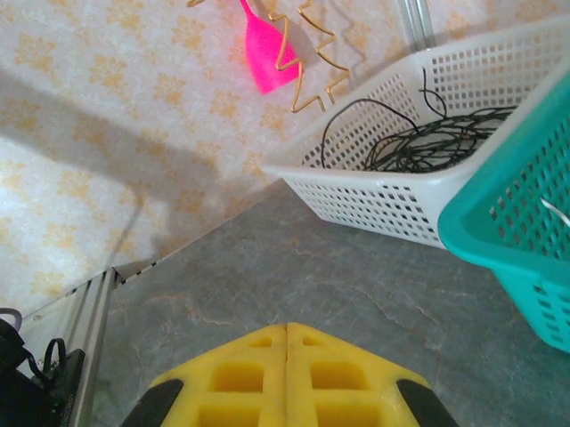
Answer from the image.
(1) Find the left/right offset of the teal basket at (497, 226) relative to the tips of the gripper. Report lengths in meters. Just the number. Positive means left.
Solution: -0.13
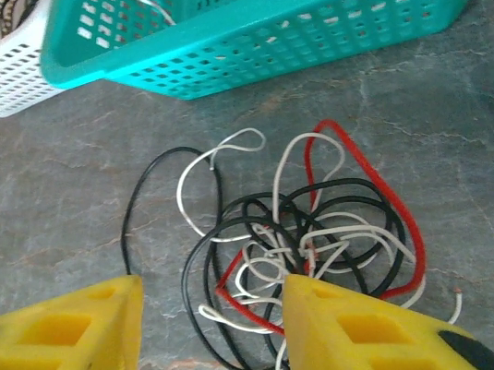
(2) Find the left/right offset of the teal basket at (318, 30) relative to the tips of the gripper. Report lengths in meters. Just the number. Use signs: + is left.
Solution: -0.05
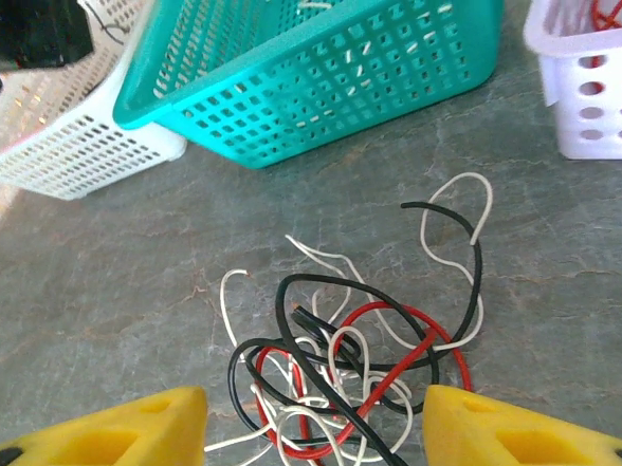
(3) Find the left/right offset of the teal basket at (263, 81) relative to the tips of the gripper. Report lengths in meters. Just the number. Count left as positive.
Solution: 0.03
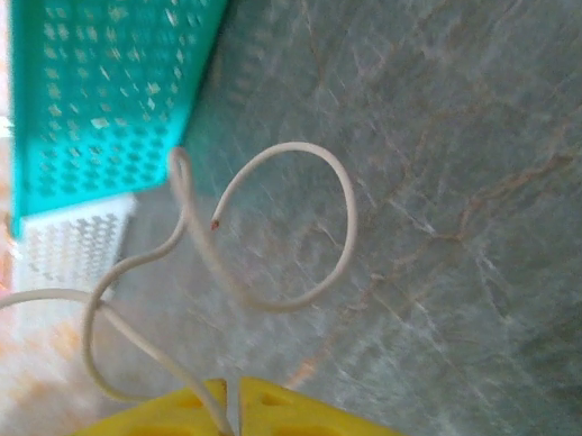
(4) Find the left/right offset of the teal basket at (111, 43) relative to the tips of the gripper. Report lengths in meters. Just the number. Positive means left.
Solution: 0.06
